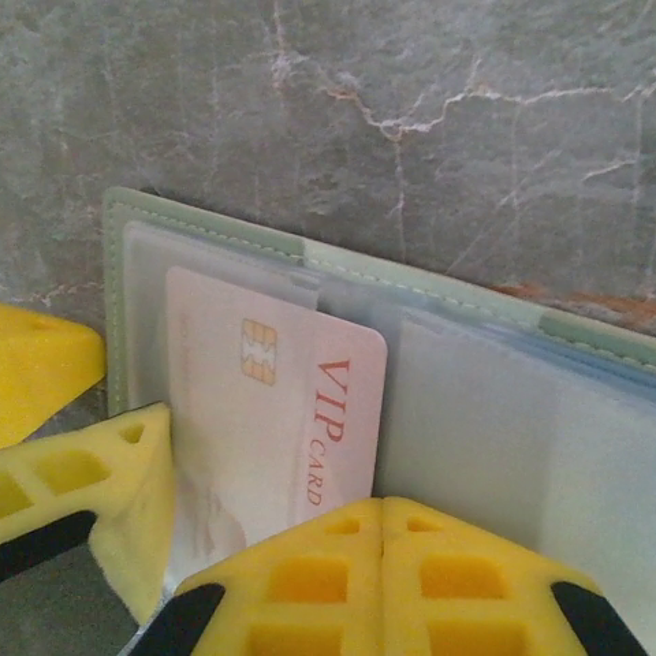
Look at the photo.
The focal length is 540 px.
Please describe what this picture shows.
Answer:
Yellow gripper fingers are close to an open pale green holder with clear plastic sleeves, one holding a pale pink VIP card, on a grey stone-patterned surface.
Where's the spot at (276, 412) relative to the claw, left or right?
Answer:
left
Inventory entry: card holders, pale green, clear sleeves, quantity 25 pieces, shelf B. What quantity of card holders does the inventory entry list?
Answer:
25 pieces
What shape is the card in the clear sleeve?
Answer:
Rectangle with rounded corners
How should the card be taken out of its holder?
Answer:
Grip it lightly by an edge and slide it straight out of the sleeve so that neither the card nor the clear plastic bends.
